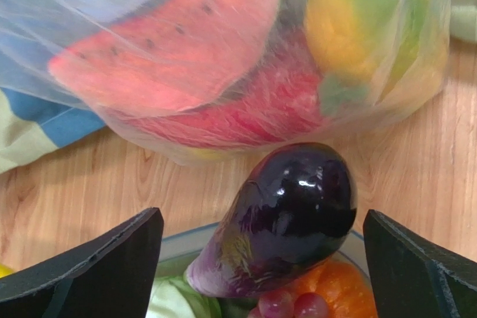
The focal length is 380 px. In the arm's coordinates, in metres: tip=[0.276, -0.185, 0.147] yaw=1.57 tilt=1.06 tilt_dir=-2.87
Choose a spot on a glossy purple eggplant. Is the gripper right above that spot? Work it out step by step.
Glossy purple eggplant: at (285, 216)
Where the gripper would land: (263, 223)
Offset right in the picture ≈ 0.016 m
Offset up in the picture ≈ 0.002 m
Picture right, in the arm's axes = (cos(yaw), sin(yaw)) = (cos(1.57), sin(1.57)) = (0.001, 1.000)
Picture up, in the arm's axes = (-sin(yaw), cos(yaw)) = (-1.000, 0.001)
Move = offset right × picture right + offset up × picture up = 0.016 × (0.001, 1.000) + 0.002 × (-1.000, 0.001) = (-0.002, 0.016) m
Target = tip + move = (0.276, -0.185) + (-0.002, 0.016) = (0.274, -0.169) m
Distance to move = √((-0.002)² + 0.016²) = 0.016 m
Lined up (within 0.02 m)? 0.016 < 0.02, so yes
